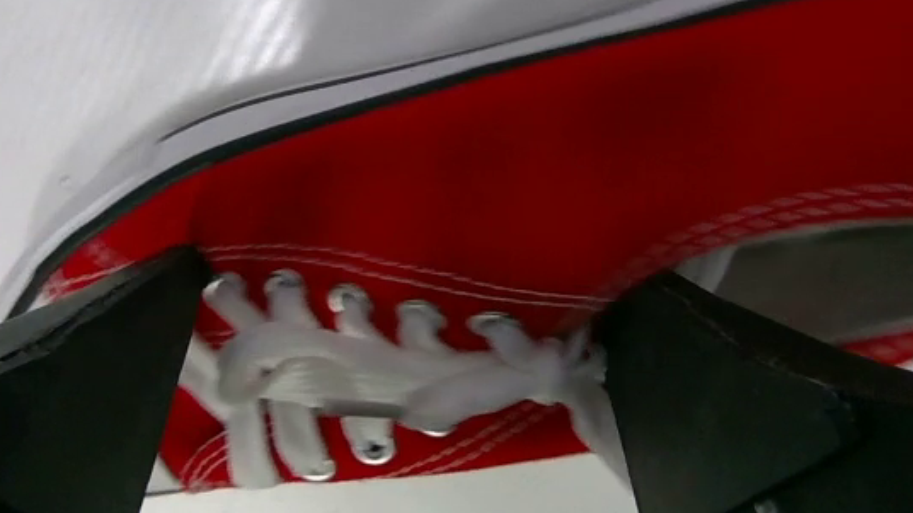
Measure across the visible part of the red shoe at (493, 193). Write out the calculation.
Physical size ≈ 8.1 cm
Endpoints: (455, 54), (564, 452)
Size in pixels = √((564 − 455)² + (452 − 54)²) = 413 px
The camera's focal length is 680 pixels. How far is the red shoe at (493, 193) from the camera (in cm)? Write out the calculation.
Distance from the camera = focal length × physical size ÷ size in pixels = 680 × 8.1 ÷ 413 = 13.3 cm
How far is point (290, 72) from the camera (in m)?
0.154
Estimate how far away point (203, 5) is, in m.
0.150
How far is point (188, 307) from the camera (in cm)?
14.1
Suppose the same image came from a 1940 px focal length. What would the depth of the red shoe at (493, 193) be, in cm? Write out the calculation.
Distance from the camera = focal length × physical size ÷ size in pixels = 1940 × 8.1 ÷ 413 = 38.0 cm
